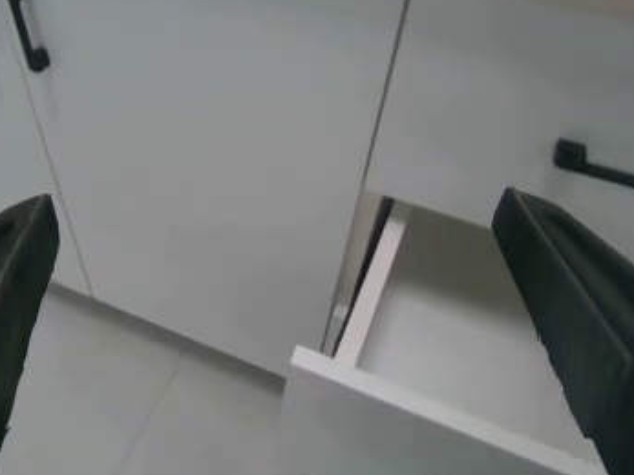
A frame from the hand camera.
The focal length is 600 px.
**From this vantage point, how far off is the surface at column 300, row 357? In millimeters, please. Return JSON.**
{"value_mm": 462}

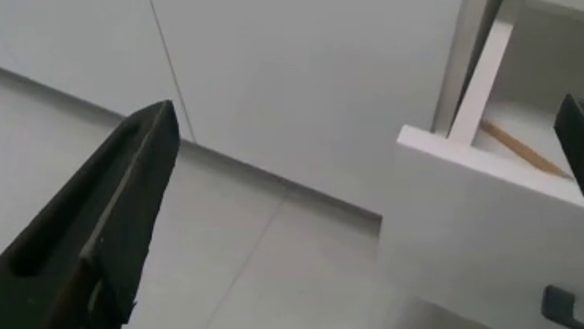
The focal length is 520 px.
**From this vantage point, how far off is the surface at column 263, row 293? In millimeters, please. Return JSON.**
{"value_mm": 768}

